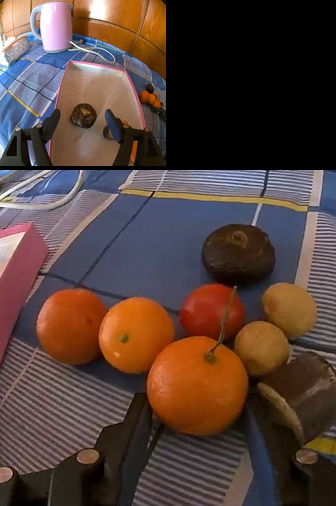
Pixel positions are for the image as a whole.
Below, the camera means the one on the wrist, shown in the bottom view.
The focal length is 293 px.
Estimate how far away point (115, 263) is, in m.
0.193
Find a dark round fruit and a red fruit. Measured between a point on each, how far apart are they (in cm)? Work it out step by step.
Dark round fruit: pixel (238, 260), depth ≈ 15.4 cm
Red fruit: pixel (211, 311), depth ≈ 13.6 cm
Offset in the image plane ≈ 3.2 cm
Depth offset = 15.4 − 13.6 = 1.8 cm
Total distance = √(offset in the image plane² + depth offset²) = √(3.2² + 1.8²) = 3.7 cm
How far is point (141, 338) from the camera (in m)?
0.118
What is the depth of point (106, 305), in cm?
17.2
